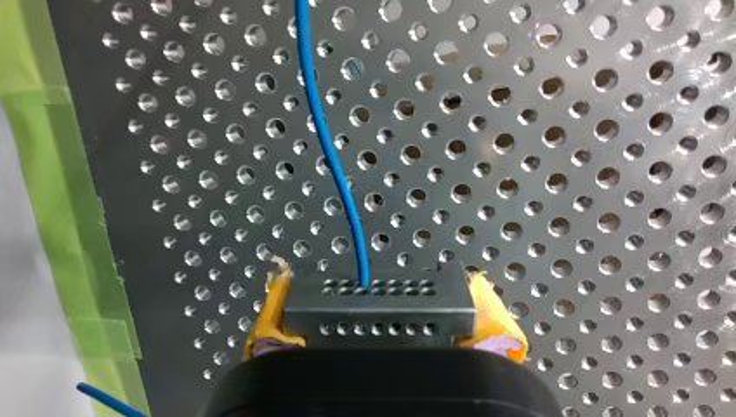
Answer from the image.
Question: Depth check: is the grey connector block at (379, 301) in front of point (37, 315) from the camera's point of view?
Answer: yes

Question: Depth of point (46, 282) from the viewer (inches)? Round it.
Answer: 12 inches

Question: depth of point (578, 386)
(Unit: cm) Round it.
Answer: 26 centimetres

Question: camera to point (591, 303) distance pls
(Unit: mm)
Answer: 240 millimetres

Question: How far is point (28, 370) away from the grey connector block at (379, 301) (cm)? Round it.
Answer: 31 centimetres

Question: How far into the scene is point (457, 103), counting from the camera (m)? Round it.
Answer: 0.23 metres

